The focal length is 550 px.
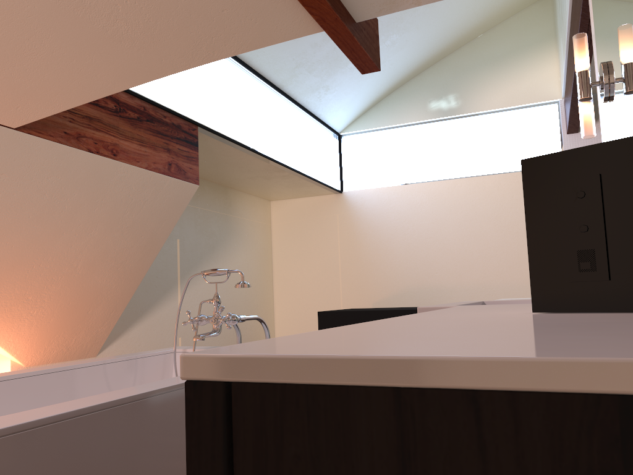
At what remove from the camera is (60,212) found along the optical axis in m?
2.50

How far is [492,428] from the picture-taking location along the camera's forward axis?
0.19 metres

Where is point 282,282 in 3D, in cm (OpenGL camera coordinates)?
(-35, -24, -564)

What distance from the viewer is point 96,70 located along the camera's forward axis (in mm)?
2055

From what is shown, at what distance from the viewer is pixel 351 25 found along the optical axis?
8.06ft

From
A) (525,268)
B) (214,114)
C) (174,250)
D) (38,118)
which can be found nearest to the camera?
(38,118)

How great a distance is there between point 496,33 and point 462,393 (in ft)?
18.2

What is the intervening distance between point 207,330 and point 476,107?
3.13 meters

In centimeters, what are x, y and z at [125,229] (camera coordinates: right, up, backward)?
(-102, 16, -292)

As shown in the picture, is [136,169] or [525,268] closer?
[136,169]

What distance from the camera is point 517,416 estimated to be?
19cm

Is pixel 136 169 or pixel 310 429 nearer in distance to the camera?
pixel 310 429

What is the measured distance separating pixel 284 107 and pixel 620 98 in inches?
131

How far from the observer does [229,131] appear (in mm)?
3640

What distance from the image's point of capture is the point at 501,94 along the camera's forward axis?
4957mm

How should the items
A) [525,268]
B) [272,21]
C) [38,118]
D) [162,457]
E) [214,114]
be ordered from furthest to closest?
1. [525,268]
2. [214,114]
3. [272,21]
4. [38,118]
5. [162,457]

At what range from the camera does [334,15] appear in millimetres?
2300

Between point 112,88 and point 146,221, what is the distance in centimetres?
97

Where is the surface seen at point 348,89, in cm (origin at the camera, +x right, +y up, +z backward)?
(28, 151, -490)

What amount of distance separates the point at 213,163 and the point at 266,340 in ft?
13.0

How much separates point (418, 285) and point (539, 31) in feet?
8.25

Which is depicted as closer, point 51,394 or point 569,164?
point 569,164

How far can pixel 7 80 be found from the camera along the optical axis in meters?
1.89
